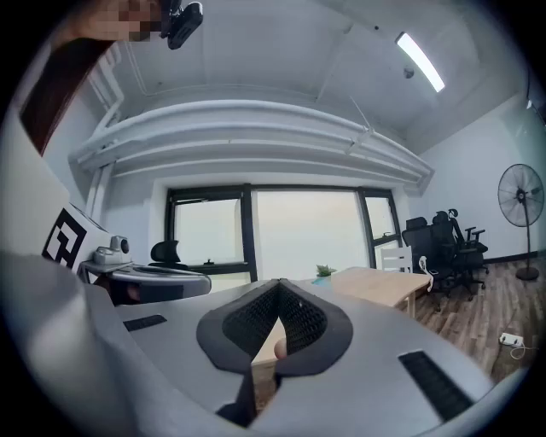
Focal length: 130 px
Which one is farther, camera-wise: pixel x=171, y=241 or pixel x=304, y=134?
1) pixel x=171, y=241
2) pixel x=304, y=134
2
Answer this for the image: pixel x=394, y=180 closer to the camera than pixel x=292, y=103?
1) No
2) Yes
1
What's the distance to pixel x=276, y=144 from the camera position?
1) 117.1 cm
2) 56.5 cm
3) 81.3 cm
1
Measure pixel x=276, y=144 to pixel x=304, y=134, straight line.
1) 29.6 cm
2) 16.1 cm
1
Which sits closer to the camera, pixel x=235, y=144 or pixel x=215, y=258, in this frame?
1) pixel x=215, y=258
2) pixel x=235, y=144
2
